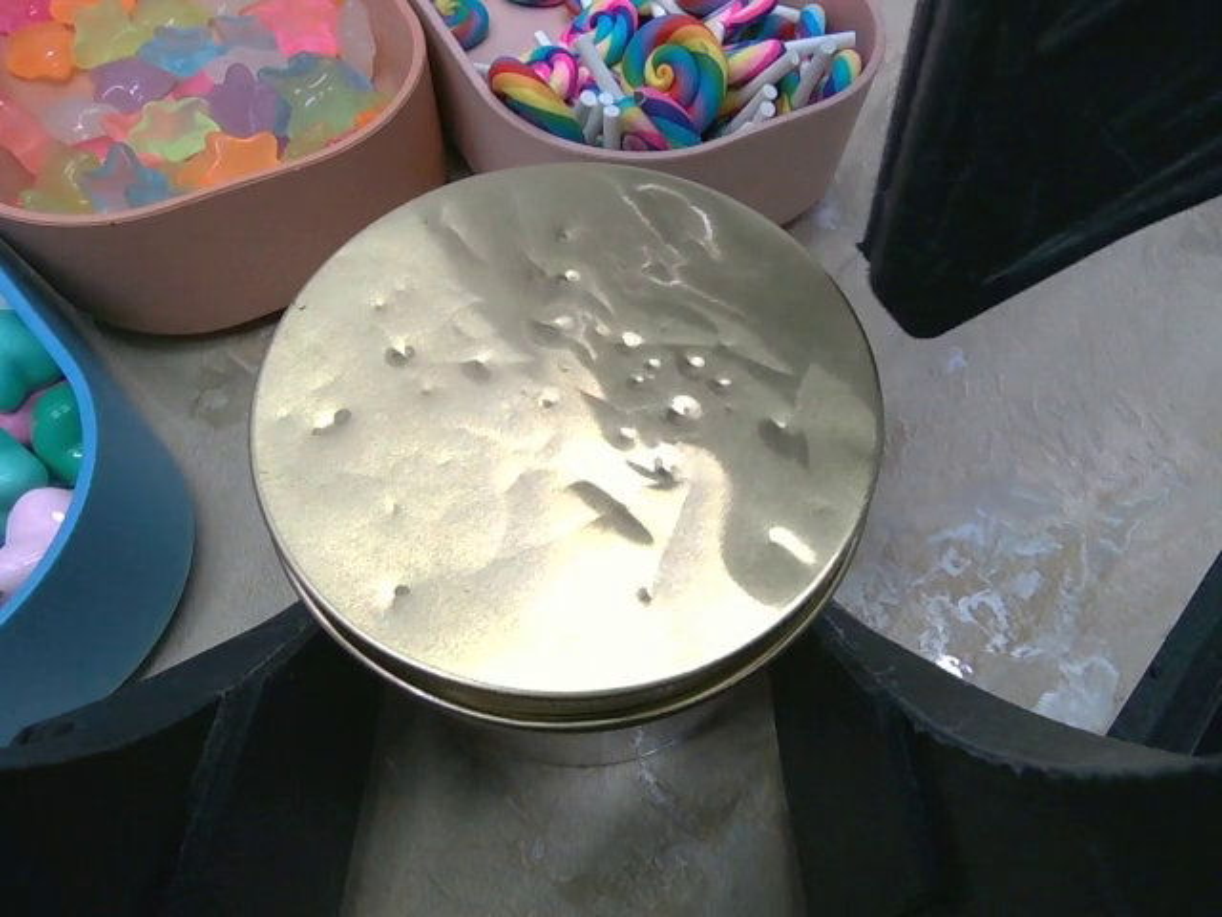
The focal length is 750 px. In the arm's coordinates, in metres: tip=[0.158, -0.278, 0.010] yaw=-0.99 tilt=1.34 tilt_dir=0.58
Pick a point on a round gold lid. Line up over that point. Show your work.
Round gold lid: pixel (566, 438)
Going straight down, the gripper lands at: (582, 587)
Gap right in the picture ≈ 0.000 m
Gap up in the picture ≈ -0.002 m
Picture right, in the arm's axes = (cos(yaw), sin(yaw)) = (cos(-0.99), sin(-0.99)) = (0.549, -0.836)
Picture up, in the arm's axes = (-sin(yaw), cos(yaw)) = (0.836, 0.549)
Move = gap right × picture right + gap up × picture up = 0.000 × (0.549, -0.836) + (-0.002) × (0.836, 0.549) = (-0.002, -0.001) m
New position = tip + move = (0.158, -0.278) + (-0.002, -0.001) = (0.156, -0.279) m
Distance to move = √((-0.002)² + (-0.001)²) = 0.002 m
Lined up already (within 0.02 m)? 0.002 < 0.02, so yes
